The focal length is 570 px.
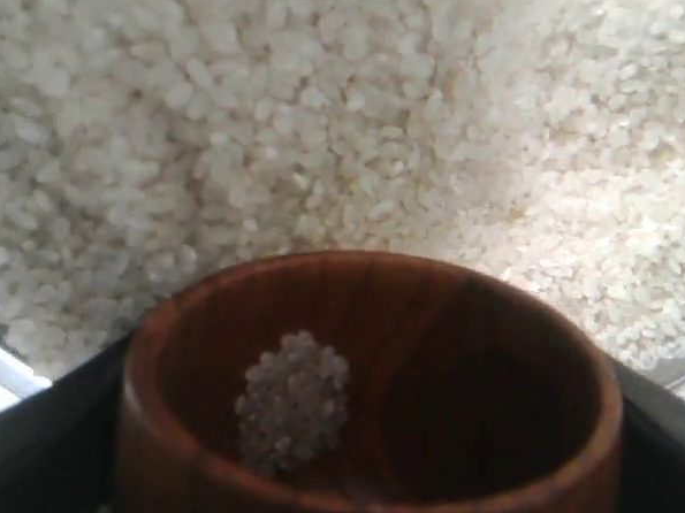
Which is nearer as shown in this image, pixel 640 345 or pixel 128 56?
pixel 128 56

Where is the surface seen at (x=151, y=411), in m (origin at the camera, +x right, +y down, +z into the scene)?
(-0.025, 0.020, 0.075)

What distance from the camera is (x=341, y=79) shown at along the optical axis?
0.10m

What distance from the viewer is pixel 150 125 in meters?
0.10

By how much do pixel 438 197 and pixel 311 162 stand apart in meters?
0.03

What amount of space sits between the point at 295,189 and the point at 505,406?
0.06 metres

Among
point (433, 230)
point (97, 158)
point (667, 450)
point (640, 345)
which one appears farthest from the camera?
point (640, 345)

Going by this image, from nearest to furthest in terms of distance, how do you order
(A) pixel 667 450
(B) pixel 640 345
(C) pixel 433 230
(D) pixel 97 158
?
1. (A) pixel 667 450
2. (D) pixel 97 158
3. (C) pixel 433 230
4. (B) pixel 640 345

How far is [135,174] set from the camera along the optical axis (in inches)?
3.92

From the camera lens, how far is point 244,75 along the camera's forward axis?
97mm

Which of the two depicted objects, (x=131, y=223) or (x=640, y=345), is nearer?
(x=131, y=223)

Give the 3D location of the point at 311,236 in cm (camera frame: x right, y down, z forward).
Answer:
(-0.7, -0.4, 11.8)

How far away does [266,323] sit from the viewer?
0.11m

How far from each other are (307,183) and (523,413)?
5.9 centimetres

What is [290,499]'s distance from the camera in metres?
0.06

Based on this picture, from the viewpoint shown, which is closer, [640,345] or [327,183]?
[327,183]

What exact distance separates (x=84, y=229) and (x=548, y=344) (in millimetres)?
85

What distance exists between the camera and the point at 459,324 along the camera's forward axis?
0.362 ft

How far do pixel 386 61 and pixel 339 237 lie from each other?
0.04 meters

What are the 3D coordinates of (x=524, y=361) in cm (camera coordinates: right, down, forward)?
(3.3, 1.9, 10.4)

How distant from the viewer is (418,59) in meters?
0.10

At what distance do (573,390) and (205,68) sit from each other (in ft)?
0.27

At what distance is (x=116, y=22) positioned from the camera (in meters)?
0.09
